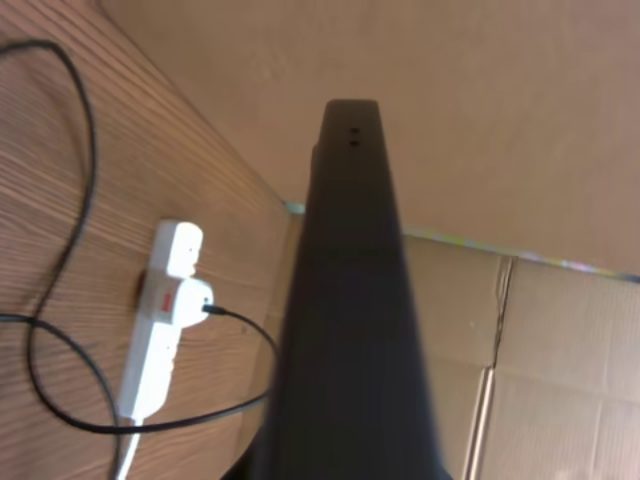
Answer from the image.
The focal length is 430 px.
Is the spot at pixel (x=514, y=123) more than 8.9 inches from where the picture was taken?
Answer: Yes.
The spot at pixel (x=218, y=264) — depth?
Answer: Roughly 24.0 inches from the viewpoint.
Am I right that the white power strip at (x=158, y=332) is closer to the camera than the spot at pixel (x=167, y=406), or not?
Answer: No.
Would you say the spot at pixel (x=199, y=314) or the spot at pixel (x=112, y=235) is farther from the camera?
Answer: The spot at pixel (x=199, y=314), I'd say.
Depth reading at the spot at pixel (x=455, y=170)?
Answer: Looks like 19.0 inches.
